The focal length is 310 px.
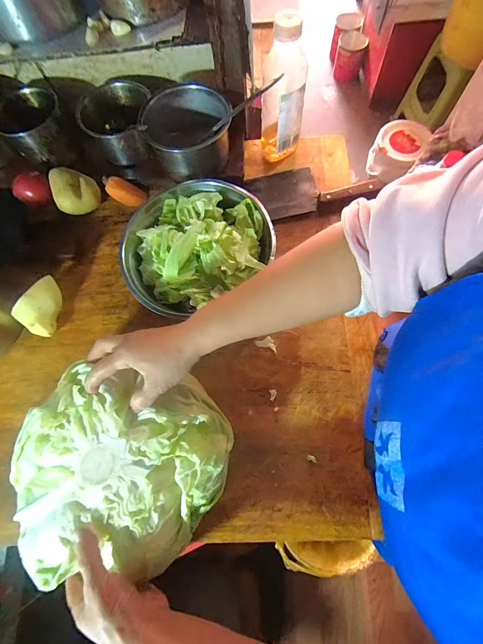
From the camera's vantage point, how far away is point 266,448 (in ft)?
1.449

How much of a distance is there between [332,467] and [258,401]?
0.451 feet

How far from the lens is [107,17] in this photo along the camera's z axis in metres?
0.398

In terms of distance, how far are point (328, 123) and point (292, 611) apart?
7.580 feet

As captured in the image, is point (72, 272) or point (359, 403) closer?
point (359, 403)

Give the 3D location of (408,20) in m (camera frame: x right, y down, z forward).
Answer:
(0.683, -1.227, 1.281)

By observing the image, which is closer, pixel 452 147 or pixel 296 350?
pixel 296 350

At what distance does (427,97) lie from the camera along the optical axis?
155.0cm

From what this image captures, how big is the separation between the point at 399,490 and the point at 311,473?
0.761 feet

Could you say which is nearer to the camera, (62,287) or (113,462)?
(113,462)

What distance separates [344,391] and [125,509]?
1.060 ft

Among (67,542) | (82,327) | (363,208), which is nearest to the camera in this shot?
(363,208)

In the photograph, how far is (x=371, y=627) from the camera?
3.303 feet

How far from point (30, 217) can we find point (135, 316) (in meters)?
0.287

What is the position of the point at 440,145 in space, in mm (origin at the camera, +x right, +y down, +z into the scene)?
(718, -634, 1118)

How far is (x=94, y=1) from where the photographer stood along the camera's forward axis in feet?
1.410

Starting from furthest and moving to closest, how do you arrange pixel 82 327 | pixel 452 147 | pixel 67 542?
pixel 452 147 > pixel 82 327 > pixel 67 542

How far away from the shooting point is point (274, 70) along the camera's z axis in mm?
485

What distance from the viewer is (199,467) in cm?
35.0

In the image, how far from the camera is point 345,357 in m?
0.475

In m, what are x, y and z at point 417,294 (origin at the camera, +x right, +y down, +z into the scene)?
(0.157, -0.024, 0.274)

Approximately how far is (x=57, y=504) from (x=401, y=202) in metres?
0.454

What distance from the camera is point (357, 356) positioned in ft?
1.558
